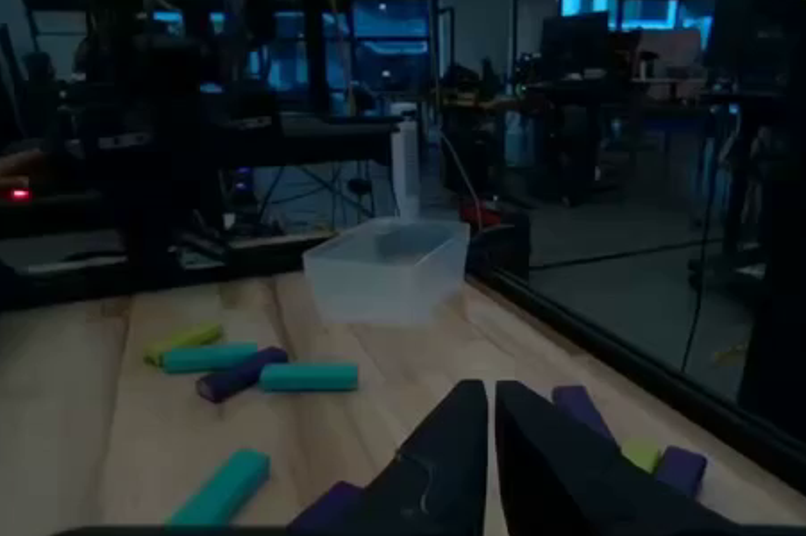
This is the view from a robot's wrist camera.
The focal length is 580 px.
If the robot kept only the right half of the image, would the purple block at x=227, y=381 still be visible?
no
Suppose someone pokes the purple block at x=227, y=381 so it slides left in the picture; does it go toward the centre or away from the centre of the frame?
away from the centre
